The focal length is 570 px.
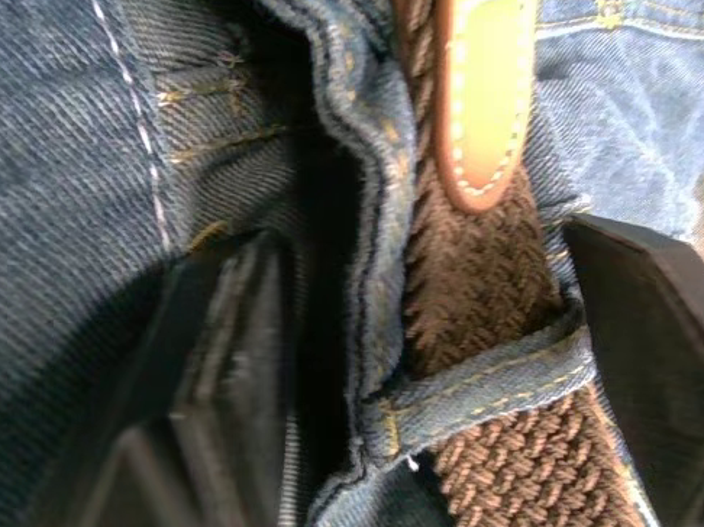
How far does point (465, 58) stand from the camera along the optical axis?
7.4 cm

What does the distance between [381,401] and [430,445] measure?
0.015 metres

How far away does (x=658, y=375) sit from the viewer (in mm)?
70

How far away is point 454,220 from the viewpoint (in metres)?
0.089

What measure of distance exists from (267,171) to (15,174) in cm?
3.7

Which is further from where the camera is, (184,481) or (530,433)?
(530,433)

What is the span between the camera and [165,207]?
85 mm

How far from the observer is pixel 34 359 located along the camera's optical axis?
74 mm

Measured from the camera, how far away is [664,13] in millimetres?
172

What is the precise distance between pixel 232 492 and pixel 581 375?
5.8 cm

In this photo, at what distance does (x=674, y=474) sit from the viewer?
0.223ft

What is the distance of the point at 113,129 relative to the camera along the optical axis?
80 mm

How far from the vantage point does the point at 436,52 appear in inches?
2.95

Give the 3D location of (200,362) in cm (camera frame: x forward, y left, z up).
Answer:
(6.3, 1.6, -1.1)

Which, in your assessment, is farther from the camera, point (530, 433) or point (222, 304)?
point (530, 433)

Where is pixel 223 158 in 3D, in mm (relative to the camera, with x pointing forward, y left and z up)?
(93, 20, 17)

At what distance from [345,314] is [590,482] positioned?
48mm

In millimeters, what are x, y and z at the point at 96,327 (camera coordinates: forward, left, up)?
(79, 34, -9)
